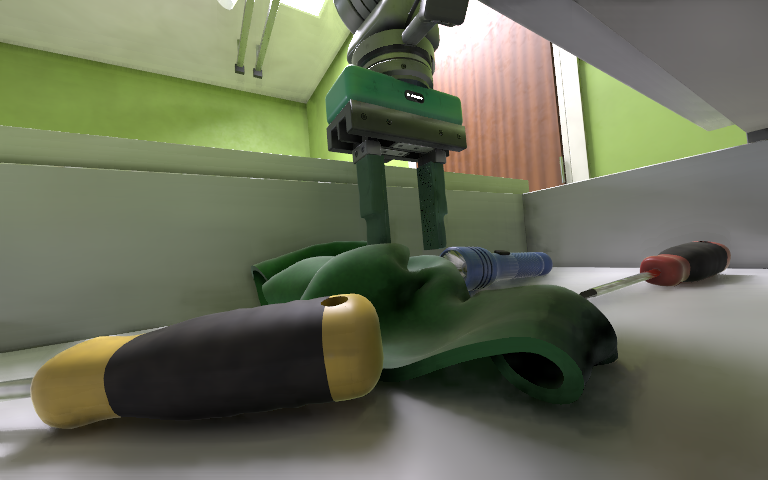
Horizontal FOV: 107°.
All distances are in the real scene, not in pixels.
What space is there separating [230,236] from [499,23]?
141.0cm

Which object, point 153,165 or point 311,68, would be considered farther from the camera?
point 311,68

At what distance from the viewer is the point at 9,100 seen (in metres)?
2.168

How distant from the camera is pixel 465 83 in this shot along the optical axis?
134.2 cm

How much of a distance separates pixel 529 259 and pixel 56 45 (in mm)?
3652

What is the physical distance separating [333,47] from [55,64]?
2.216m

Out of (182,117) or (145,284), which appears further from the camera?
(182,117)

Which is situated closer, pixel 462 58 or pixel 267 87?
pixel 462 58

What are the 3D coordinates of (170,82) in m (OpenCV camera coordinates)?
(-1.999, -1.474, 2.701)

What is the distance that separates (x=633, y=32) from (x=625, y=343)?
144 millimetres

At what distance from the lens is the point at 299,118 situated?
10.898 ft

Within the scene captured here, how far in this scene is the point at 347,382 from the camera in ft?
0.269

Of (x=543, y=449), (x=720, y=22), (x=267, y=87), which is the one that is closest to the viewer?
(x=543, y=449)

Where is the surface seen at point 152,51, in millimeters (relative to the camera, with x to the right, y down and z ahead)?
(-1909, -1554, 2380)

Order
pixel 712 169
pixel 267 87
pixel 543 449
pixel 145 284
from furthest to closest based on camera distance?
pixel 267 87 > pixel 712 169 > pixel 145 284 > pixel 543 449

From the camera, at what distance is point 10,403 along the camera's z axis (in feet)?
0.359

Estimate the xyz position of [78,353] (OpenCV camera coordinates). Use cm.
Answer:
(-9.4, 3.5, 8.9)

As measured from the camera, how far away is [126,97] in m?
2.526

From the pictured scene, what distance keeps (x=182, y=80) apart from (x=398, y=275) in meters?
3.579

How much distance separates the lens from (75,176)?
0.210 metres

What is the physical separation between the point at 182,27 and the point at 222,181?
110.41 inches

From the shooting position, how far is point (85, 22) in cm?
205.6

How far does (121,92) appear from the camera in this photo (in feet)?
8.238
